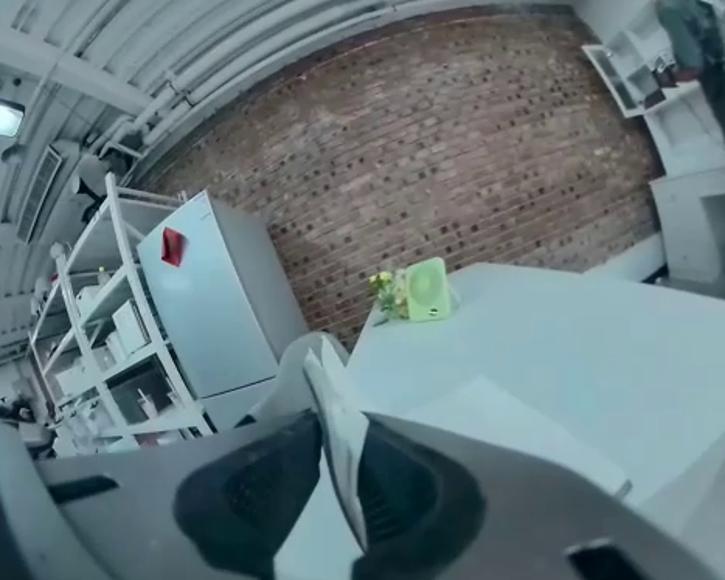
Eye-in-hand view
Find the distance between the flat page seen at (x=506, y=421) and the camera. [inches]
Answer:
8.5 inches
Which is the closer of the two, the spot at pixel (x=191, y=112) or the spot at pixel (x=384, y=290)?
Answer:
the spot at pixel (x=384, y=290)
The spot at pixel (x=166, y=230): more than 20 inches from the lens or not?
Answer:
yes
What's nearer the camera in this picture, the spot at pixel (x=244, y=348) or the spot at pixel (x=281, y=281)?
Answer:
the spot at pixel (x=244, y=348)
